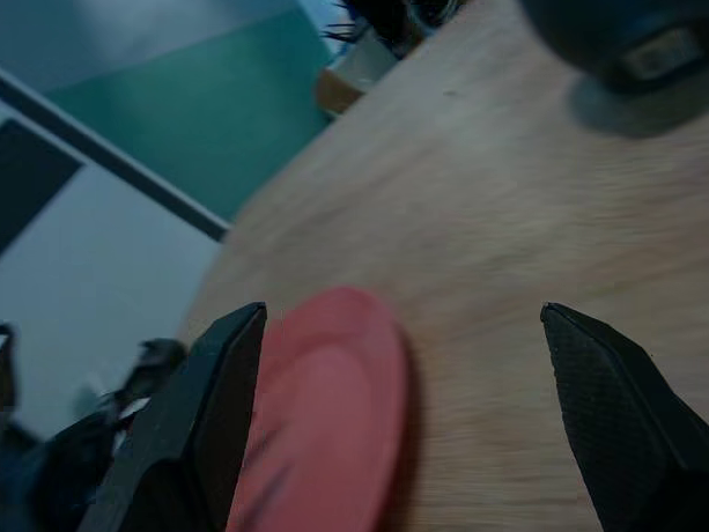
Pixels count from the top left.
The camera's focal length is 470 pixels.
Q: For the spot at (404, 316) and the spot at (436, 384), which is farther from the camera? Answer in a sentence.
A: I'd go with the spot at (404, 316).
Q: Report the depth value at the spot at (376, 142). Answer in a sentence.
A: I'd say 41.4 centimetres.
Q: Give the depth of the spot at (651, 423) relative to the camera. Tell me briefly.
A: 7.0 centimetres or so.
